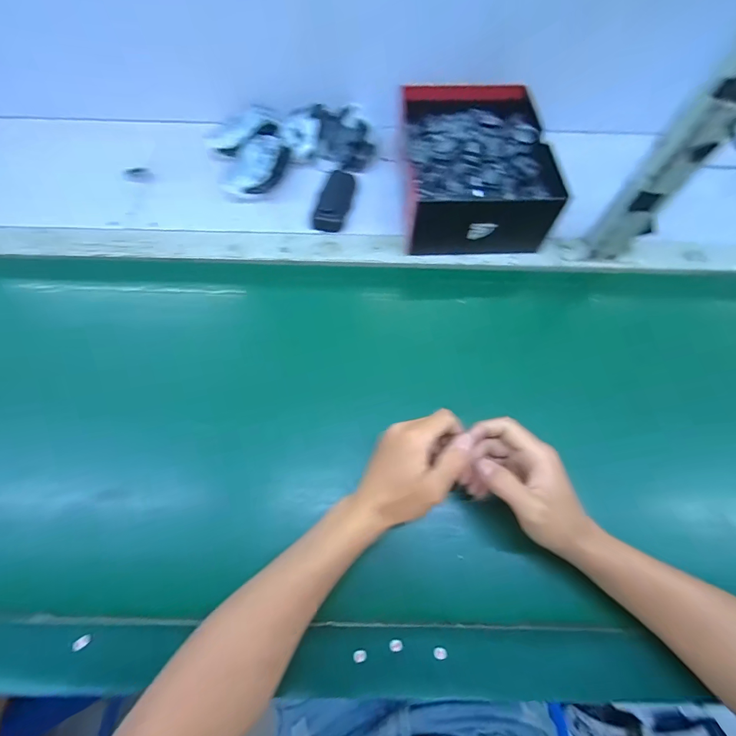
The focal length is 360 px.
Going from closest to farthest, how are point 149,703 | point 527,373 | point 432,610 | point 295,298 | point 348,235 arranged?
point 149,703 < point 432,610 < point 348,235 < point 295,298 < point 527,373

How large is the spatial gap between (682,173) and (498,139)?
0.213 m

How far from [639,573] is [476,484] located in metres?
0.136

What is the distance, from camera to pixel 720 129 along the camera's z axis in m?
0.321

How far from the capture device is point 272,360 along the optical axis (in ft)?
2.048

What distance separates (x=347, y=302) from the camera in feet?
2.115

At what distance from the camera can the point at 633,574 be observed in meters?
0.282

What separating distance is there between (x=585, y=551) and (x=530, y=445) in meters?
0.090

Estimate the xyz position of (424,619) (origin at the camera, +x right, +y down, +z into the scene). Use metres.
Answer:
(0.055, 0.247, 0.350)

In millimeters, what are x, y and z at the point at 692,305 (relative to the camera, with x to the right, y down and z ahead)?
(509, -98, 560)

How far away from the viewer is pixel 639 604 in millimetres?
291

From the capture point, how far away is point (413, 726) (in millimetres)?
389

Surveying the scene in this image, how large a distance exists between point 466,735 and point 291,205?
0.687 metres

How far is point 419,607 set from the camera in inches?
13.96

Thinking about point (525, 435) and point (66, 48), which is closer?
point (525, 435)

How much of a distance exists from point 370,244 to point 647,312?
47.5 centimetres

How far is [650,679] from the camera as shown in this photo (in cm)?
30.0

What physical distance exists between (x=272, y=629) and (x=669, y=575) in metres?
0.309

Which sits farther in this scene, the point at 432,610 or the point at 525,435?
the point at 432,610

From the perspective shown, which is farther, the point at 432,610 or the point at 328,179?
the point at 328,179

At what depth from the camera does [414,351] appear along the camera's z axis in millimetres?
716

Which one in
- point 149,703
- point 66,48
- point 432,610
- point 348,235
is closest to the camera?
point 149,703

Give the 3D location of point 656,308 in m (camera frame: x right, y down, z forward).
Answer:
(0.469, -0.096, 0.579)
